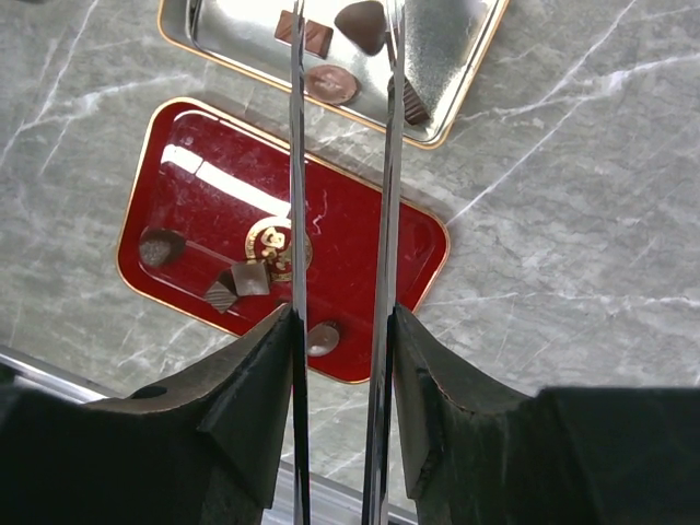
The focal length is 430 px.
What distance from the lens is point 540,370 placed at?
378 mm

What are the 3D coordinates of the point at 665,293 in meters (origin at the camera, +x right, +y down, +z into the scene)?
(0.248, 0.027, 0.344)

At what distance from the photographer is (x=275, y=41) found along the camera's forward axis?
0.299 meters

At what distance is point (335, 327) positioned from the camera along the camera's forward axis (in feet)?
1.190

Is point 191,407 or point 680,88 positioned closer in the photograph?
point 191,407

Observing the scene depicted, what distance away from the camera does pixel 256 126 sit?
313mm

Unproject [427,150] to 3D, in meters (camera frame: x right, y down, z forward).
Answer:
(0.051, -0.081, 0.319)

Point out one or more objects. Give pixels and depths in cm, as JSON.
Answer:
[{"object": "red tray", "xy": [361, 230], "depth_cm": 34.3}]

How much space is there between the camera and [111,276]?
379mm

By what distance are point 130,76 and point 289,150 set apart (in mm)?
130

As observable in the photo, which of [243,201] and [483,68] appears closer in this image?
[483,68]

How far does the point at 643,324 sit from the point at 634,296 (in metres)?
0.028

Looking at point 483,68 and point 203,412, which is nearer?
point 203,412

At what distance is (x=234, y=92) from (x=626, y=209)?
0.306 metres

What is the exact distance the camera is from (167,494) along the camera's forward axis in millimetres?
58

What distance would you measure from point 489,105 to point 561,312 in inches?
7.04

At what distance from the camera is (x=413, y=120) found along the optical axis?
1.004ft

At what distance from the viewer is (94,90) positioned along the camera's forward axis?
12.70 inches
